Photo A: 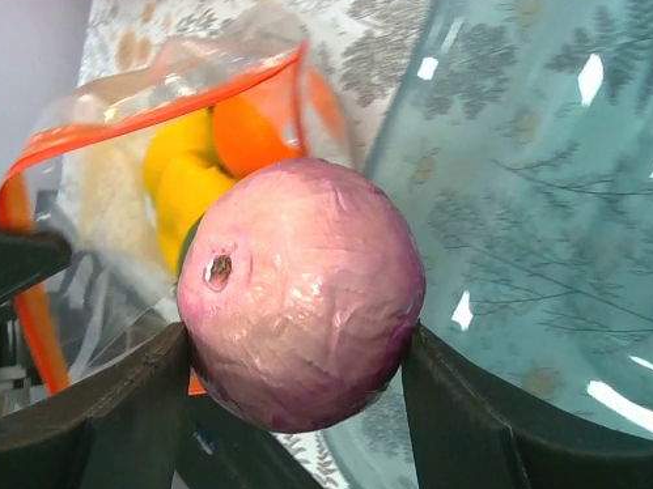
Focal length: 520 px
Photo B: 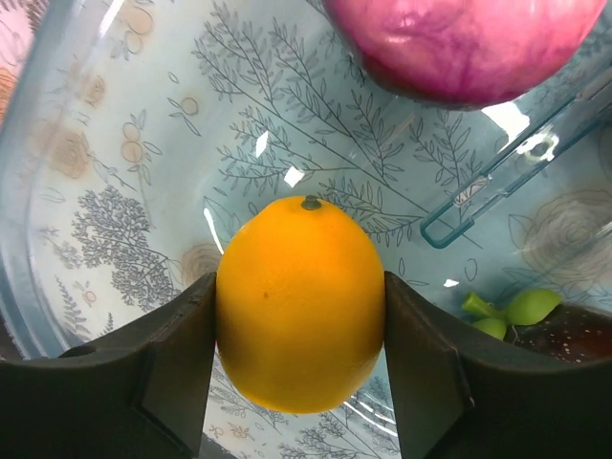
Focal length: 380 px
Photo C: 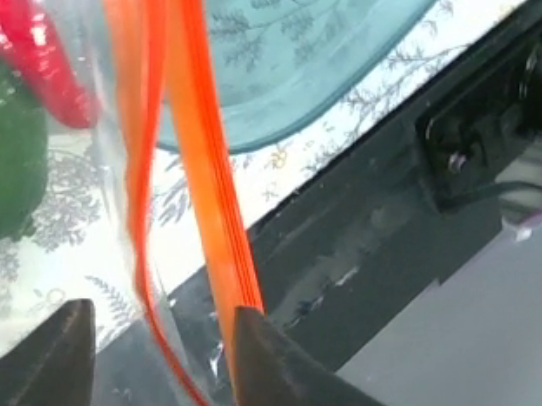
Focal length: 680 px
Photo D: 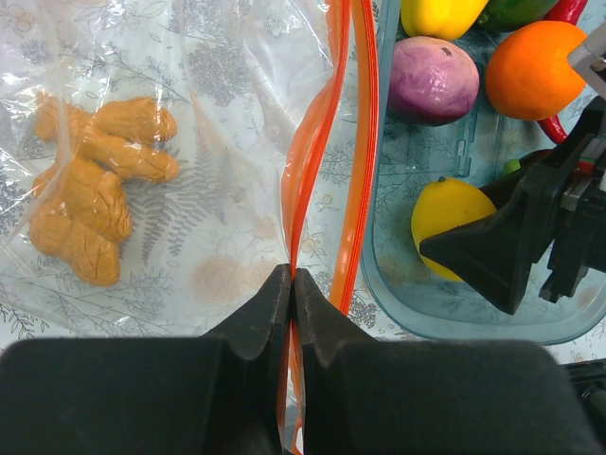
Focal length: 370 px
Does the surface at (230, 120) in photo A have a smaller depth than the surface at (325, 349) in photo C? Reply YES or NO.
YES
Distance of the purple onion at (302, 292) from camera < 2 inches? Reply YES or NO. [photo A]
NO
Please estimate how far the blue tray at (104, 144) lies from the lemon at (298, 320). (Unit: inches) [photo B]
~5.9 inches
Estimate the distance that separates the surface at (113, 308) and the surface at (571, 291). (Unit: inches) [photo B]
~9.7 inches
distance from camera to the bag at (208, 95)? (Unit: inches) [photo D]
~11.2 inches
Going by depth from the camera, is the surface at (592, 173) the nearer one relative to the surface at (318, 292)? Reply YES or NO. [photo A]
NO
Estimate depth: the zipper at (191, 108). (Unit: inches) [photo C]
~5.9 inches
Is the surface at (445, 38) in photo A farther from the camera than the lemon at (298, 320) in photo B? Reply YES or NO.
YES
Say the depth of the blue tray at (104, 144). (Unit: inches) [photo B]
~7.7 inches
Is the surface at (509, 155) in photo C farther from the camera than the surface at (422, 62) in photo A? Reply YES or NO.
YES
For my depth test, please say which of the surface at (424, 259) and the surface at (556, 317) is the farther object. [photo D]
The surface at (556, 317)
